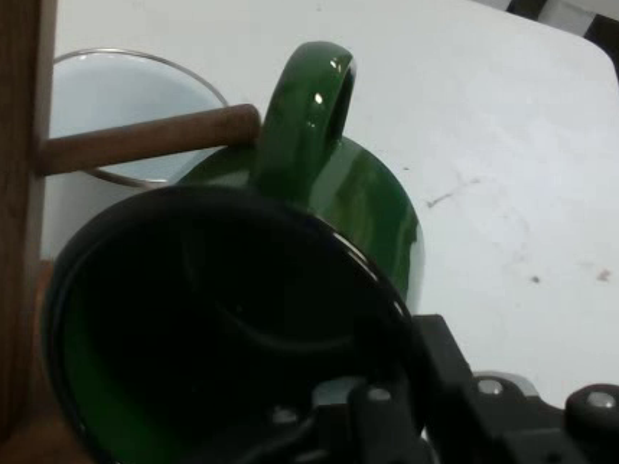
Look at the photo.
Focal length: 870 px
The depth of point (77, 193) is 336 mm.
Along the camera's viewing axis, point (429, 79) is 567 mm out.
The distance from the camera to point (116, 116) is 363 mm.
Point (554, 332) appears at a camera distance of 440 mm.
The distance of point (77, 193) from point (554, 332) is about 244 mm.
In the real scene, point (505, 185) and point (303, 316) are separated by 303 mm, point to point.
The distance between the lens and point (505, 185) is 512 mm.
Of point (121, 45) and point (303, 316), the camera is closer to point (303, 316).
